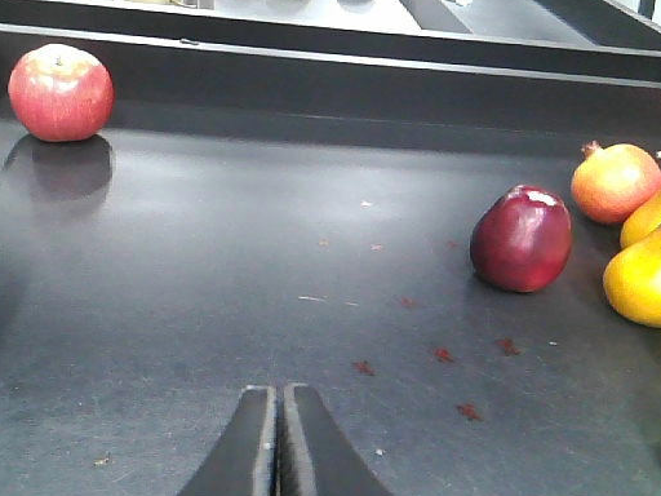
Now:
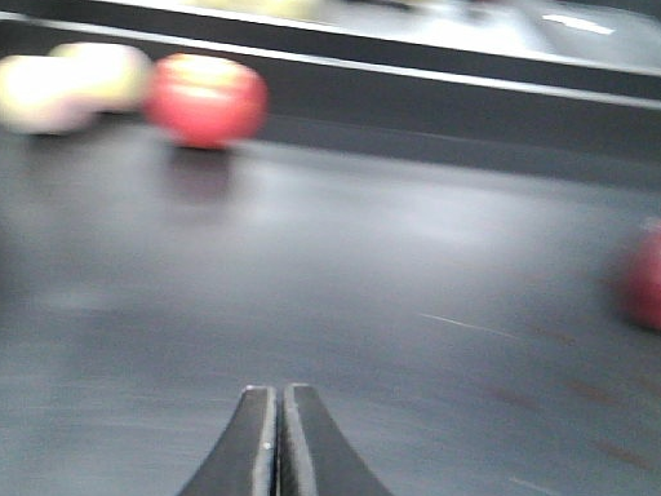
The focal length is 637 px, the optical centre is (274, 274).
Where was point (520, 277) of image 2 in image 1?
[386, 249]
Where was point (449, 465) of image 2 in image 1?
hidden
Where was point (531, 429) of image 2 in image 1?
[387, 397]
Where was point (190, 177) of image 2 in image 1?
[50, 174]
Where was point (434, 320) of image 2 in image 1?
[298, 300]
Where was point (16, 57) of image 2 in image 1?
out of view
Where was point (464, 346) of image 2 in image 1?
[326, 323]
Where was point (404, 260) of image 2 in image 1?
[272, 242]
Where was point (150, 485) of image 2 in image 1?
out of view
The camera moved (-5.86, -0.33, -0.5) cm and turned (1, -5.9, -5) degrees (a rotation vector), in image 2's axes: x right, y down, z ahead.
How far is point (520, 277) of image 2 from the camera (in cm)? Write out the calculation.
Same point in image 1: (386, 249)
Lens distortion: small
Without the rotation = (386, 249) rotated by (-1, 5.9, 5) degrees = (456, 273)
Disparity in x = 456 - 520 = -64 px
Pixels from centre = 456 - 274 = 182 px
Depth = (focal length * move right - pixels from centre * move ahead) / disparity = (637 * (-5.86) - 182 * (-0.5)) / (-64) = (-3732.82 - (-91)) / (-64) = -3641.82 / (-64) = 56.9 cm
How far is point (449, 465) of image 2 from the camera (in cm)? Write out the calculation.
Same point in image 1: hidden, so can't triangulate
Depth ≈ 39.7 cm
